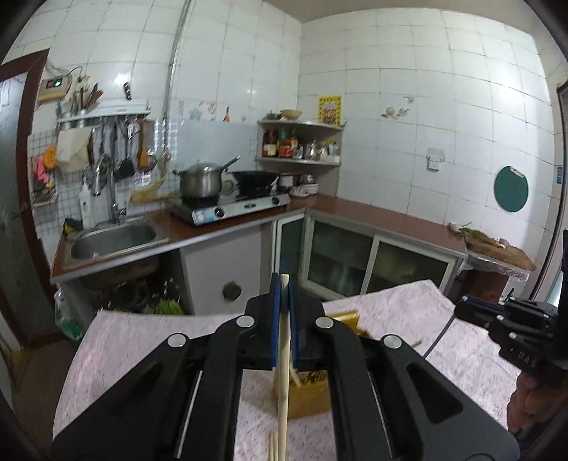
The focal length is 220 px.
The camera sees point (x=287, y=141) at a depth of 1.7 meters.
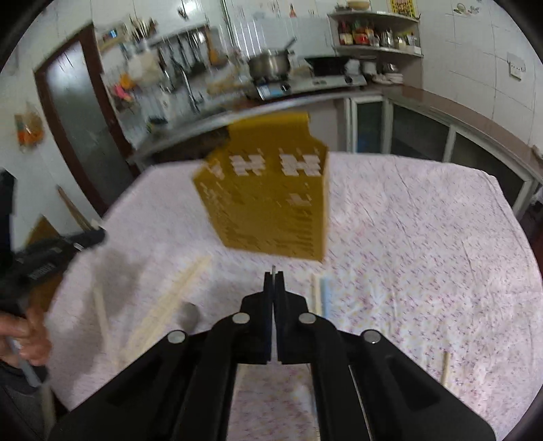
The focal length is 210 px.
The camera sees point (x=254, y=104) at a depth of 1.0 meters.
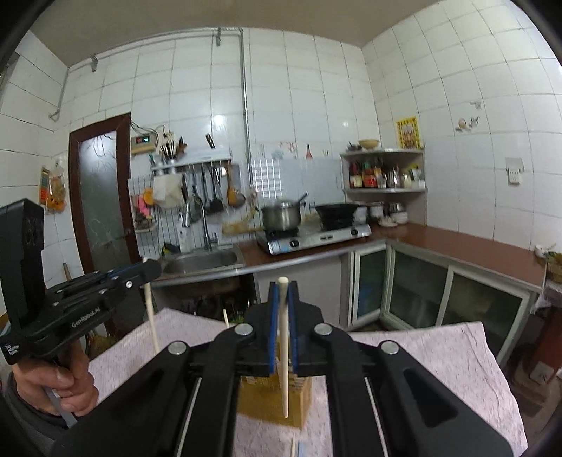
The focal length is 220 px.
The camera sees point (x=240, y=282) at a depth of 1.2 meters.
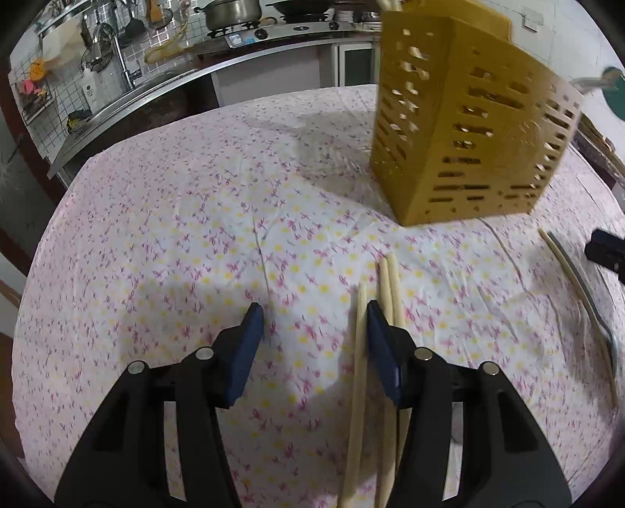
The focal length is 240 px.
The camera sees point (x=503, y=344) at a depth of 0.1 meters.
